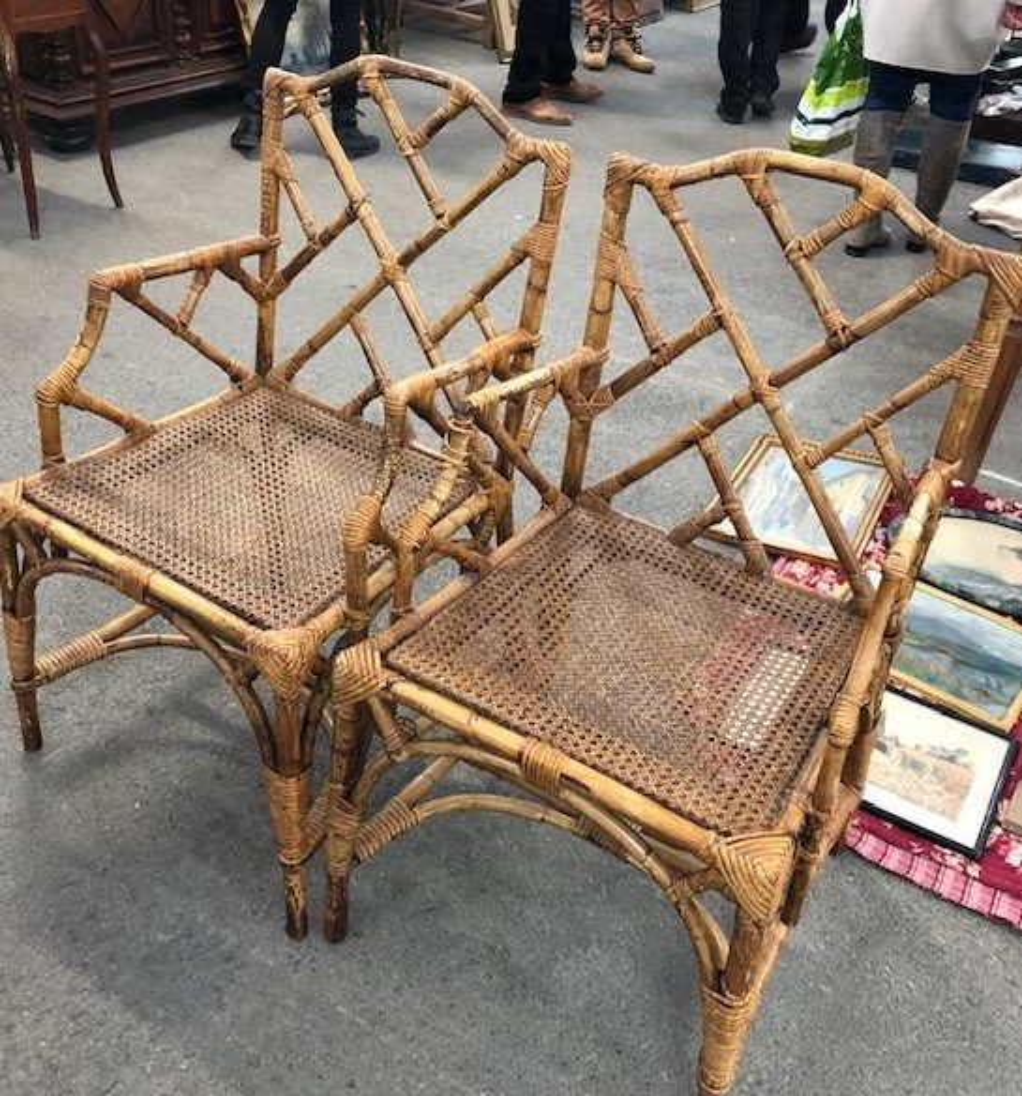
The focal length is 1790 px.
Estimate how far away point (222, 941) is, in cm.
245.2
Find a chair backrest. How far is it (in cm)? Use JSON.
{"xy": [381, 241], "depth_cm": 259.5}
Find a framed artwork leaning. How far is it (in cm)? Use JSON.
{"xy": [794, 502], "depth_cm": 329.9}
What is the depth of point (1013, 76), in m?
4.715
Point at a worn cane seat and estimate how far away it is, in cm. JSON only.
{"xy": [647, 665], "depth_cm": 229.4}
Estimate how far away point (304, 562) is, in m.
2.390
